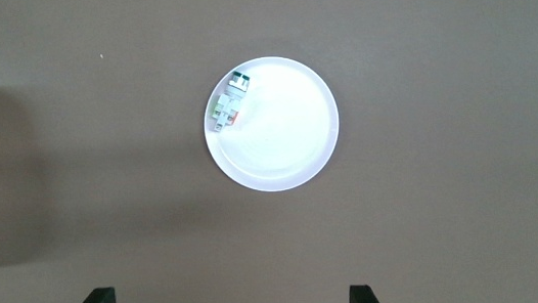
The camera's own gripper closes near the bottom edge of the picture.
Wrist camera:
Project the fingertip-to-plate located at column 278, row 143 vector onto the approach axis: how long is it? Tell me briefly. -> That'd be 402mm.
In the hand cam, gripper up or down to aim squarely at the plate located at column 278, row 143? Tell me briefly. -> Up, toward the plate located at column 278, row 143.
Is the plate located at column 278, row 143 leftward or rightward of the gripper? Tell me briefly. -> Confirmed: right.
